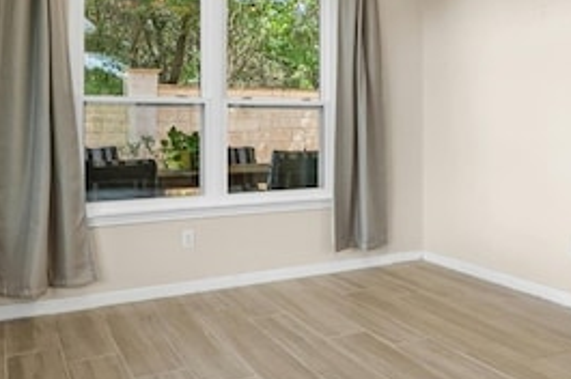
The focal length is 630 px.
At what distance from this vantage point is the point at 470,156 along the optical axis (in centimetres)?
474

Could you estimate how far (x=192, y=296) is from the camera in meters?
4.47

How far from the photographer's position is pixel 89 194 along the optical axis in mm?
4281

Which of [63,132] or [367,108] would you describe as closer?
[63,132]

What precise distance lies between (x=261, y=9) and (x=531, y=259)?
2.67 metres

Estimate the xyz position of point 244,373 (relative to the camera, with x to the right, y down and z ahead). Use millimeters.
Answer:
(-168, 854, 3122)

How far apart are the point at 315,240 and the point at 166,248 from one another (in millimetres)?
1127

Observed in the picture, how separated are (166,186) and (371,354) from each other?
198cm

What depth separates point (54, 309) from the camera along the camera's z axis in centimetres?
417

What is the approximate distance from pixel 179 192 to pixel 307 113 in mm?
1145

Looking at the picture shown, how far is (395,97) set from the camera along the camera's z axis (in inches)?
202

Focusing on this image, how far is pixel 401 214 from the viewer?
17.1ft

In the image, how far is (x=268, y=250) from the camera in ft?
15.7

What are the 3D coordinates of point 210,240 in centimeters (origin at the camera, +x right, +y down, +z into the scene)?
(-50, 33, 459)

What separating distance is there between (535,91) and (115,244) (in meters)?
2.98

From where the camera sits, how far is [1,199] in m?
3.93

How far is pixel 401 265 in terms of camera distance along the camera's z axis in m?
5.12

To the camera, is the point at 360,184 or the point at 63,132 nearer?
the point at 63,132

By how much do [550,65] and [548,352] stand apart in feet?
6.11

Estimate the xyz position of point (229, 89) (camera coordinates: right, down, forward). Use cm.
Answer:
(-38, -74, 460)

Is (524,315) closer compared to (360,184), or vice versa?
(524,315)
